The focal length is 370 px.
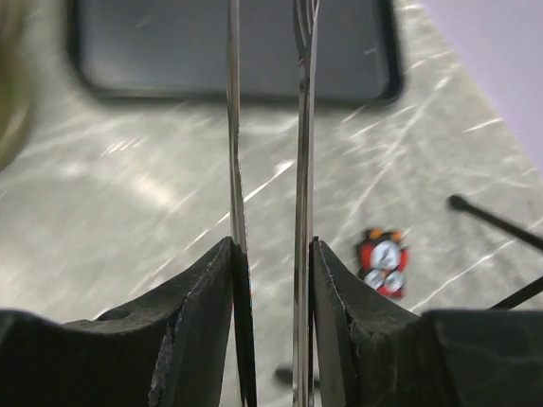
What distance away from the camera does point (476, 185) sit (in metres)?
0.445

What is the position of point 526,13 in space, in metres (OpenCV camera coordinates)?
(0.275, -0.205, 0.386)

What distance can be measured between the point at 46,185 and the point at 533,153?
555 millimetres

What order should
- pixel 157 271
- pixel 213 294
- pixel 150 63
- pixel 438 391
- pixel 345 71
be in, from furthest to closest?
1. pixel 345 71
2. pixel 150 63
3. pixel 157 271
4. pixel 213 294
5. pixel 438 391

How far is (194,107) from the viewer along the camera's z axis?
0.362 metres

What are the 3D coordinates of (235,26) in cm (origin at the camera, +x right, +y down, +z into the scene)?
(-3.7, -18.4, 38.5)

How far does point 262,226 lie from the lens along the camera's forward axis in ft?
1.192

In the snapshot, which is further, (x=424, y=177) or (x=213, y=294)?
(x=424, y=177)

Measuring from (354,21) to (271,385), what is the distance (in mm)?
402

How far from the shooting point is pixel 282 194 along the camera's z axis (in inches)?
14.74

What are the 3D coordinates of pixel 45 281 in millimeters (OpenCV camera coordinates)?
(-183, 63, 307)

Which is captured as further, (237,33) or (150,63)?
(237,33)

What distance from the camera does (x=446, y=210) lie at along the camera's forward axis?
427mm

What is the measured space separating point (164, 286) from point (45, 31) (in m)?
0.340

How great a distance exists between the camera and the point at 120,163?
0.337m

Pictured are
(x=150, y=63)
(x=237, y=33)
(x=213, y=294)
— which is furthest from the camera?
(x=237, y=33)

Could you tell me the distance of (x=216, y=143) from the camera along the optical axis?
0.363m

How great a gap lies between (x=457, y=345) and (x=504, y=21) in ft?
1.640

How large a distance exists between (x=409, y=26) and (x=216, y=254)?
0.447m

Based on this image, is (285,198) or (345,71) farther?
(345,71)

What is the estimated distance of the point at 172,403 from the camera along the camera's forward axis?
0.237 ft

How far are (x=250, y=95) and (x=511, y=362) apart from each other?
36.9cm

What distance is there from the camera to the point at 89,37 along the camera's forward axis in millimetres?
343
